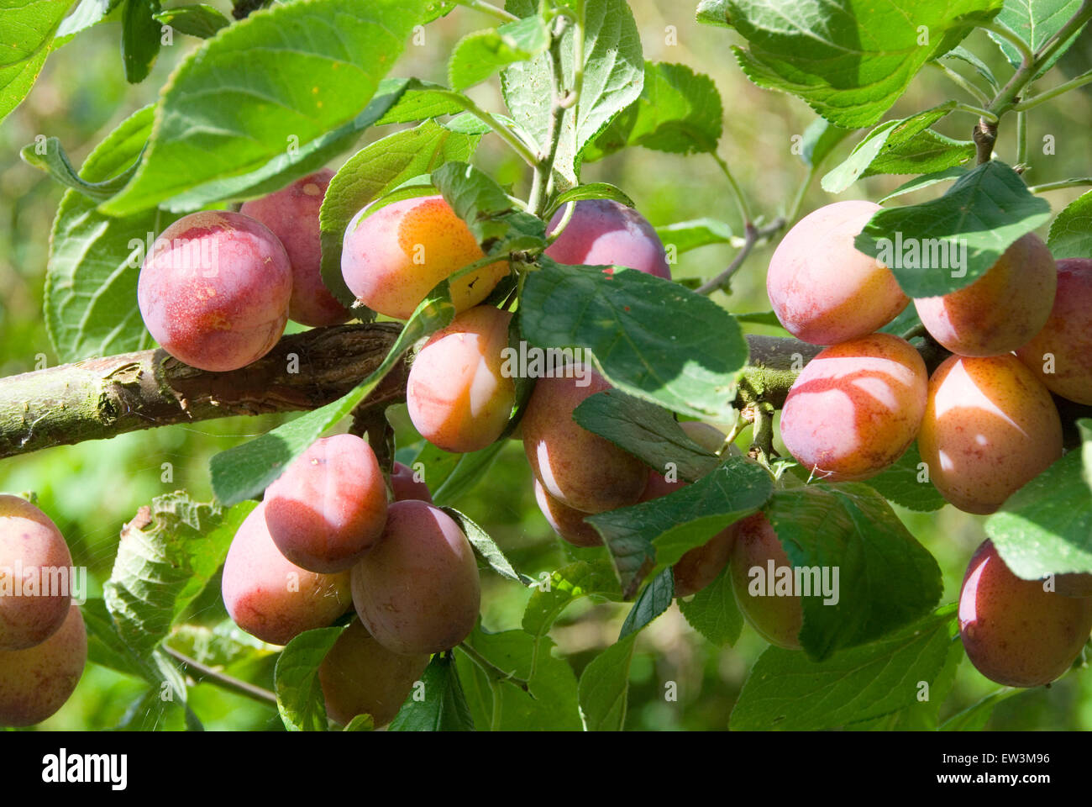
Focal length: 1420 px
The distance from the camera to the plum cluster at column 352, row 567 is 0.411 metres.
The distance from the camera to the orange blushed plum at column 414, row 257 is 0.387 metres.
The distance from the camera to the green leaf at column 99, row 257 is 0.482 metres.
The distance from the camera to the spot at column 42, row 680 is 0.452 metres.
